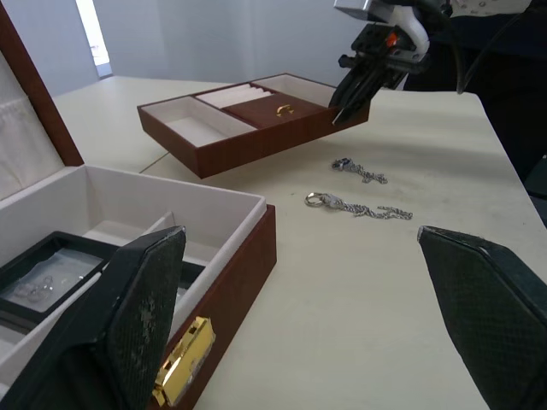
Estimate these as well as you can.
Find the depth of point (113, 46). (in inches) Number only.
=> 38.2
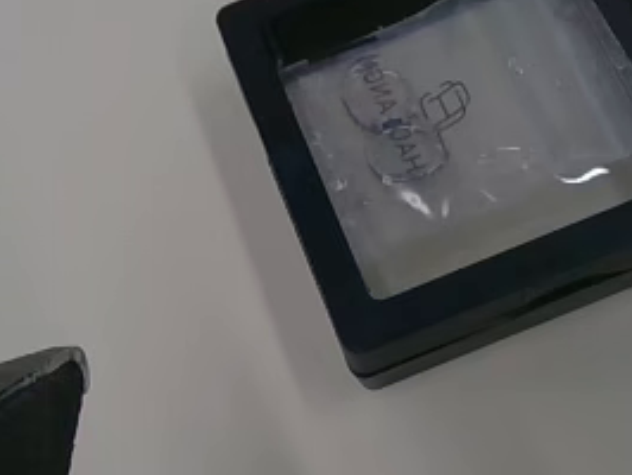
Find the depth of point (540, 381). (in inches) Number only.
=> 5.6
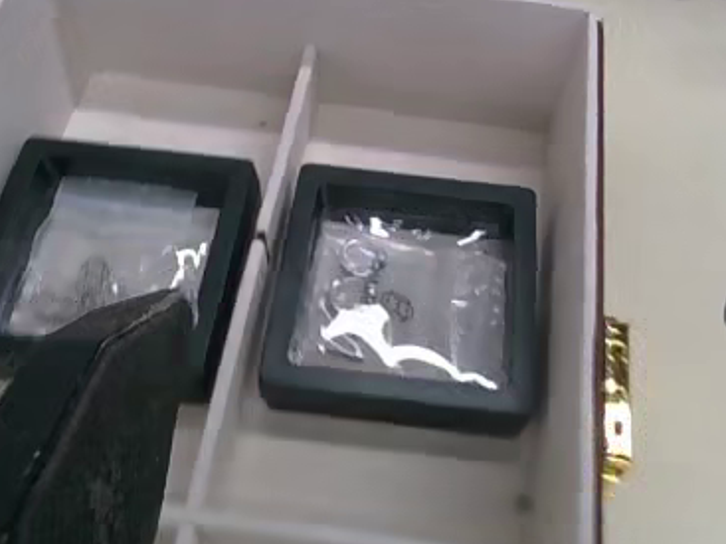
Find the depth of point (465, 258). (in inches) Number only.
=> 8.6
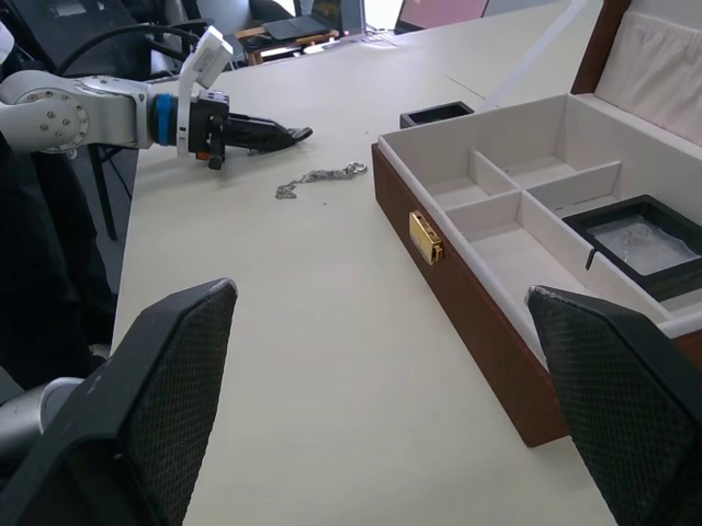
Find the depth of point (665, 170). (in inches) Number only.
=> 10.5
